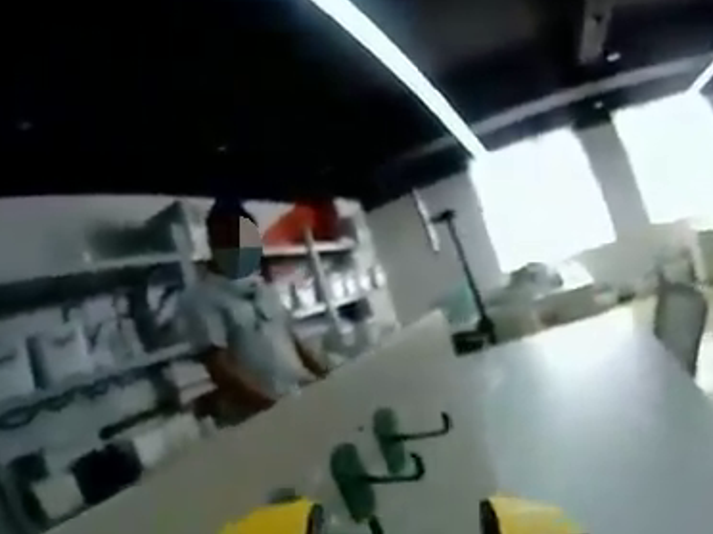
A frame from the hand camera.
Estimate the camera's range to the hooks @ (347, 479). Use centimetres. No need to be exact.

19cm.

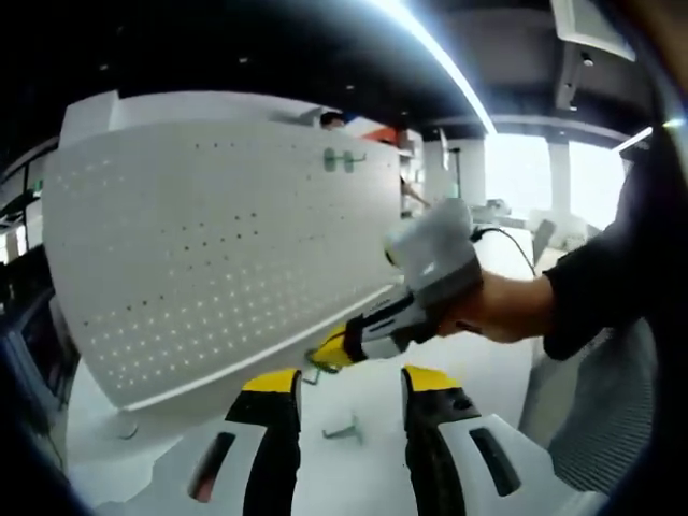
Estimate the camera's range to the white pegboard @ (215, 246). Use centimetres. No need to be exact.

27cm.

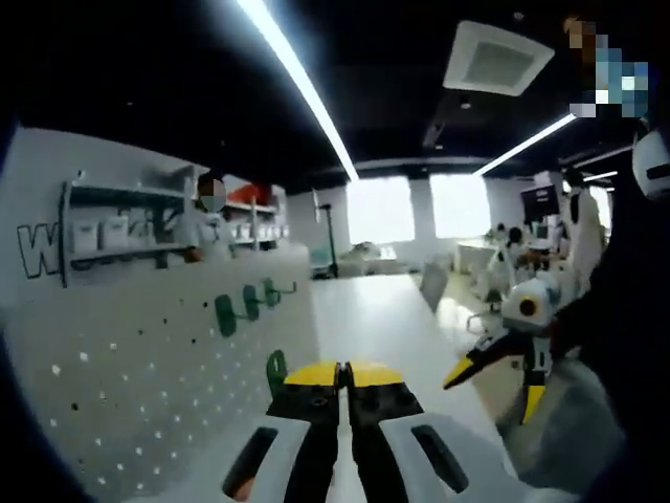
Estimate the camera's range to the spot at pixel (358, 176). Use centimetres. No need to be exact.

519cm.

